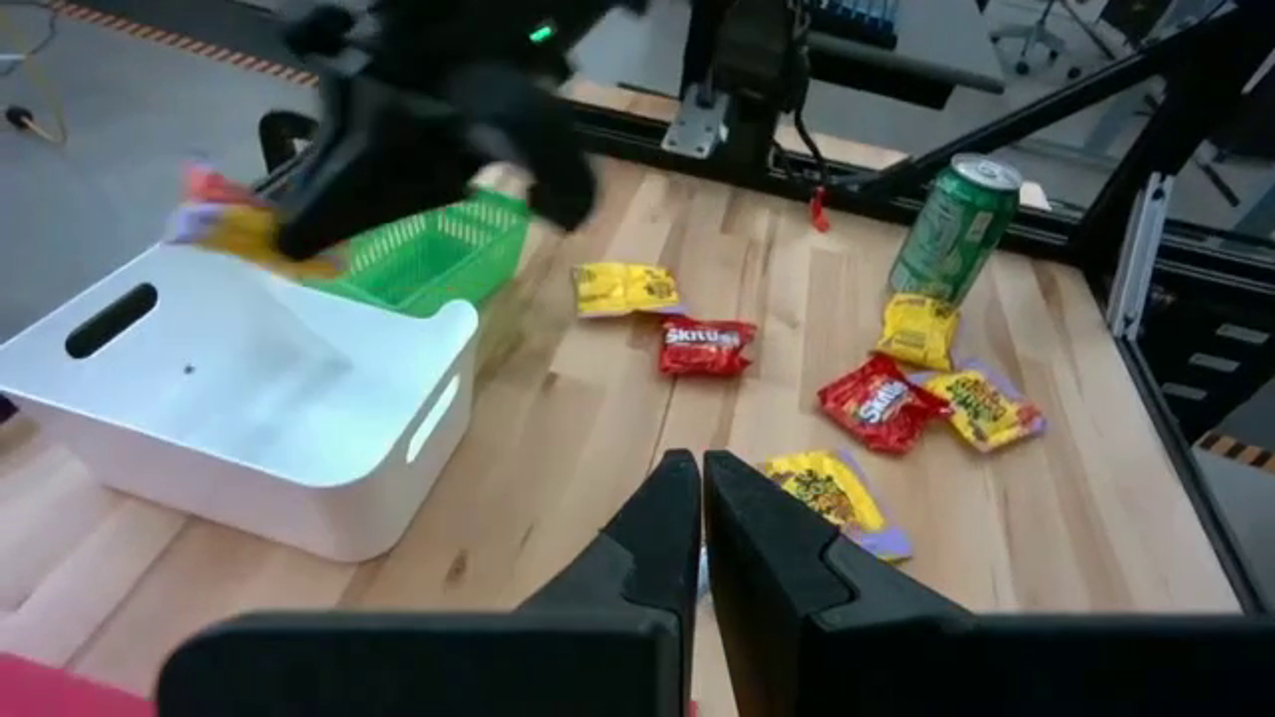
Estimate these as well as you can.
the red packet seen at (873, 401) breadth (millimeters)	65
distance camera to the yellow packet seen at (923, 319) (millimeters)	513
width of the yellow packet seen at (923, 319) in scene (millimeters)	52
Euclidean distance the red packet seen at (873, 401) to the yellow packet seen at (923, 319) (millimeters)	108
